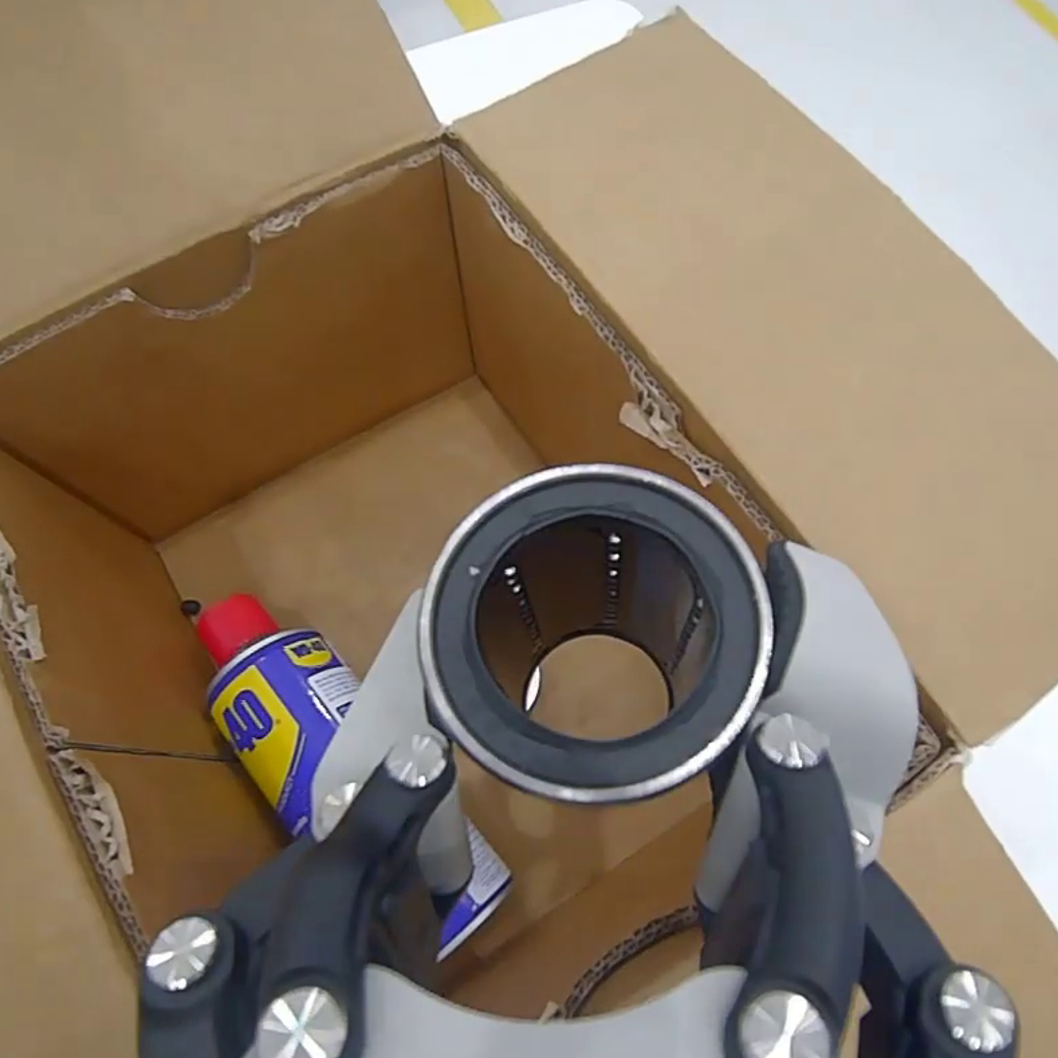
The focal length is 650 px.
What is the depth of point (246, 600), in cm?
31.6
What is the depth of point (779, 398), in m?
0.221
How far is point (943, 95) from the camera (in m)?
1.481
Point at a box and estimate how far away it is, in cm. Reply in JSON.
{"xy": [209, 319], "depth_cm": 26.7}
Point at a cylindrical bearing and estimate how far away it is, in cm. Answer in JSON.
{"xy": [578, 550], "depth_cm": 11.1}
